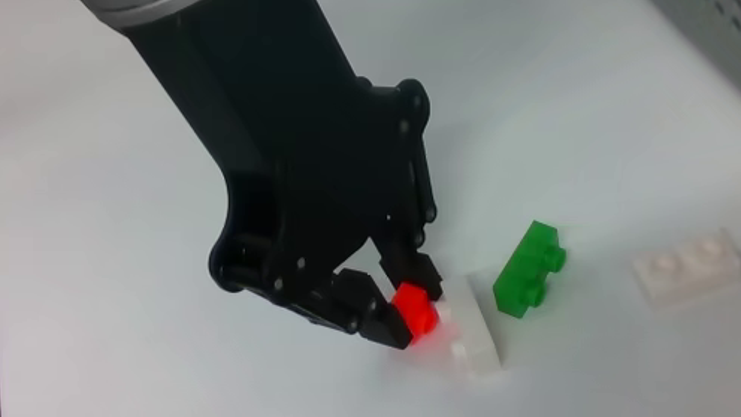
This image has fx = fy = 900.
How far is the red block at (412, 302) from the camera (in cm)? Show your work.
Actual size ≈ 2.0 cm
Opposite edges: (402, 283), (428, 333)
Apparent size = √((428 − 402)² + (333 − 283)²) = 56 px
Distance = focal length × actual size ÷ apparent size = 900 × 2.0 ÷ 56 = 32.1 cm
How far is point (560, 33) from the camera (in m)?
0.397
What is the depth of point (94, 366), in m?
0.356
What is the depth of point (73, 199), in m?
0.418
